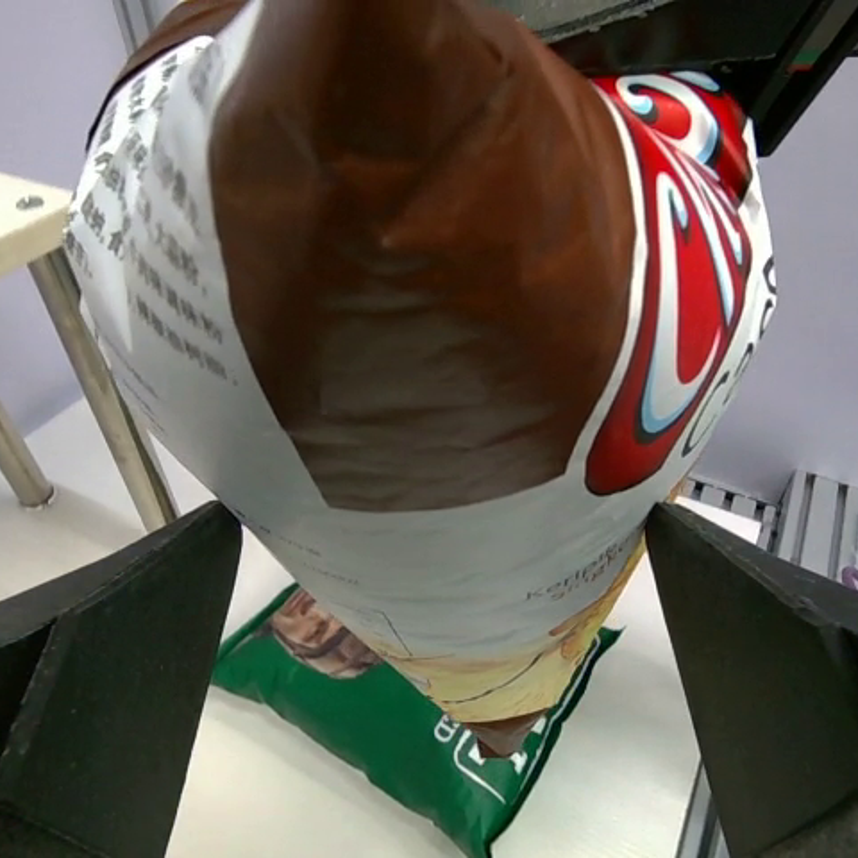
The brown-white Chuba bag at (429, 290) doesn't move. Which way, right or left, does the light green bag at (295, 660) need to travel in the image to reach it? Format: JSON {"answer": "right"}
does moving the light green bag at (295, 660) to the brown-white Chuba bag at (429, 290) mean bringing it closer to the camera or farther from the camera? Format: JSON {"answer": "closer"}
